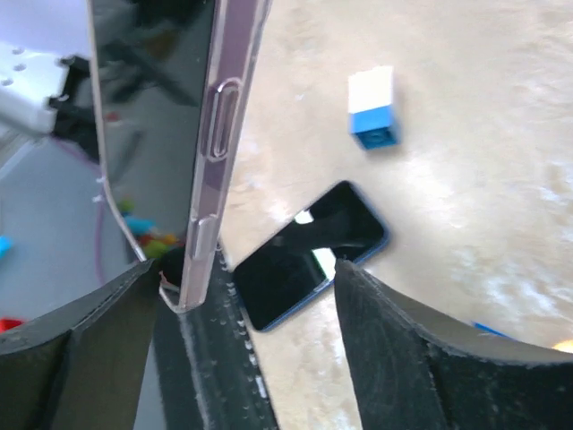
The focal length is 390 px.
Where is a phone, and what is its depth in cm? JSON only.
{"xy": [337, 230], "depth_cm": 32.8}
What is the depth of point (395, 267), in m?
0.299
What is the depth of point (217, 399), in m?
0.344
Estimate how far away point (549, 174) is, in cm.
26.1
